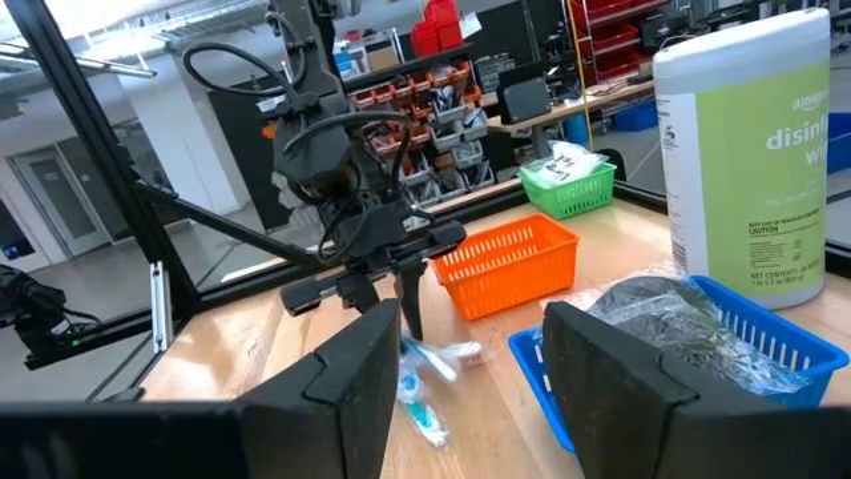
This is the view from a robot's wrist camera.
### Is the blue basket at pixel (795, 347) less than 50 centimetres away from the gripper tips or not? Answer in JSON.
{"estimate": true}

